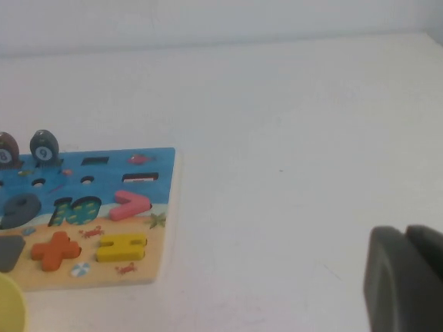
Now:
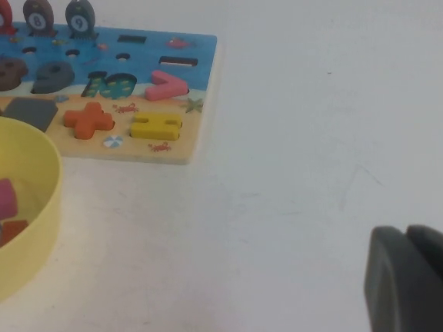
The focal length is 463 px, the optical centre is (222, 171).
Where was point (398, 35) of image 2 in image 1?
[341, 126]
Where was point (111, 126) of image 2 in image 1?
[77, 253]
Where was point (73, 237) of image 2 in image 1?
out of view
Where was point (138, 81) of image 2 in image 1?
[103, 203]
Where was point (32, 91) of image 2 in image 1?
[0, 227]
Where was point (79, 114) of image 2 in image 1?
[46, 246]
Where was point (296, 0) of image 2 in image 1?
[245, 103]
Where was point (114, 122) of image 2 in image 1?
[80, 248]
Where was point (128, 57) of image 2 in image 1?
[92, 179]
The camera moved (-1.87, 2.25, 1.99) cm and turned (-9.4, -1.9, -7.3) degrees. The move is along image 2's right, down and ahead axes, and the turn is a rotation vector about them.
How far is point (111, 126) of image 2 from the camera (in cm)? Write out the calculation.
In image 1: (77, 253)
Lens distortion: small
Corrected for the turn = (77, 253) rotated by (9.4, 1.9, 7.3) degrees = (91, 158)
Shift in y = 158 - 126 = 32 px
Pixels from centre = 158 - 171 = -13 px
Depth = (focal length · move down - pixels from centre · move ahead) / shift = (463 · 2.25 - (-13) · 1.99) / 32 = (1041.75 - (-25.87)) / 32 = 1067.62 / 32 = 33.4 cm
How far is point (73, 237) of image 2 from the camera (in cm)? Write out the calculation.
In image 1: out of view, so can't triangulate
Depth by eye ≈ 26.9 cm
